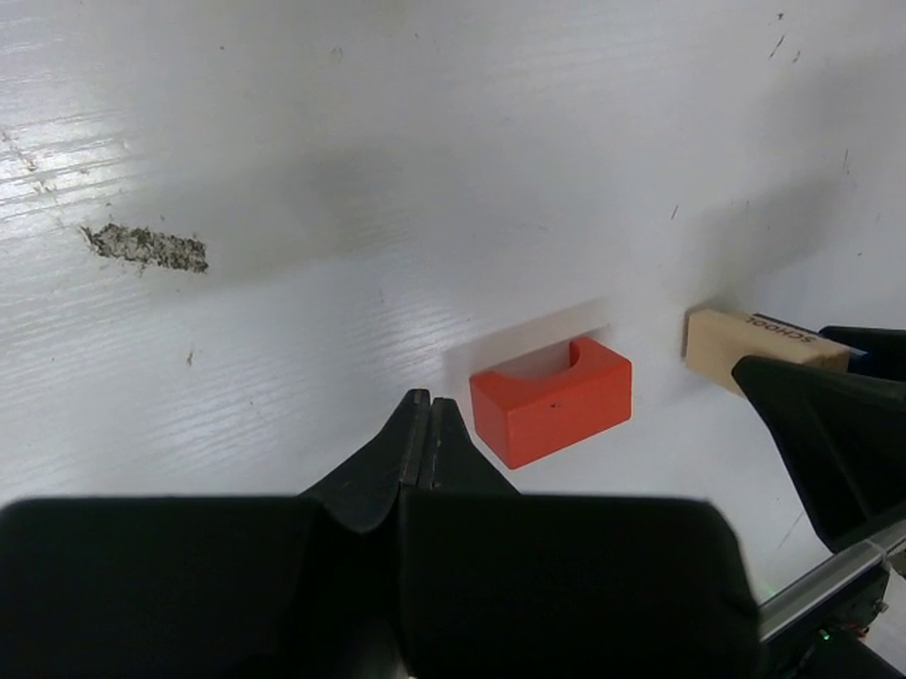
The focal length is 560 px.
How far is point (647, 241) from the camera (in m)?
0.243
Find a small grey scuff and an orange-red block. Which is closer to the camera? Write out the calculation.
Small grey scuff: pixel (143, 246), depth ≈ 15.9 cm
Orange-red block: pixel (527, 418), depth ≈ 20.9 cm
Compare the depths: 15.9 < 20.9
Closer: small grey scuff
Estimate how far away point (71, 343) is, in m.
0.159
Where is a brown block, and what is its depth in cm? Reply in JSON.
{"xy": [722, 338], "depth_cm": 25.4}
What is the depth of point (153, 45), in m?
0.143
